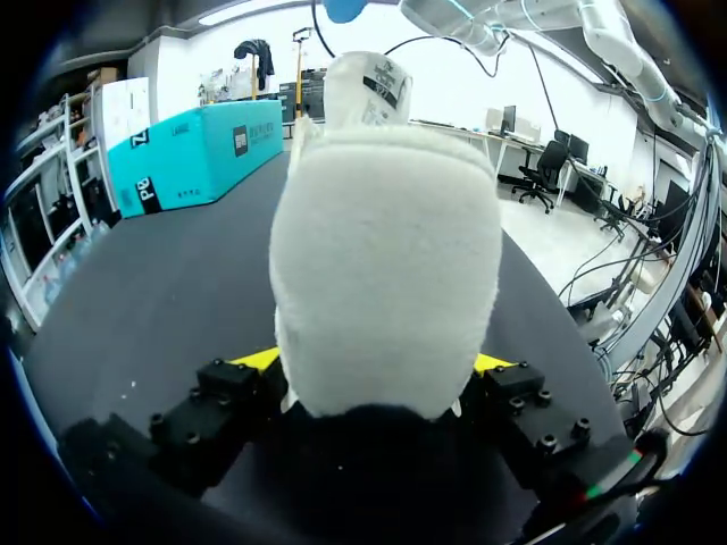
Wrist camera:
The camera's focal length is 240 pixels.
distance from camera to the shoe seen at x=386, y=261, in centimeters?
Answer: about 4.9 centimeters
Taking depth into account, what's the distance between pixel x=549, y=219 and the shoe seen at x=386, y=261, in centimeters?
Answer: about 313.5 centimeters
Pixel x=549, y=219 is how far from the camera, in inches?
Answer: about 88.4 inches
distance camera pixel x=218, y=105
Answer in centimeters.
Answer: about 25.4 centimeters
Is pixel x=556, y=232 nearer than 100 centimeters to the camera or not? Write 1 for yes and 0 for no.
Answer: 0
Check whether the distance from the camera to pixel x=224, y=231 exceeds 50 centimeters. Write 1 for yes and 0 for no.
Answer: 0
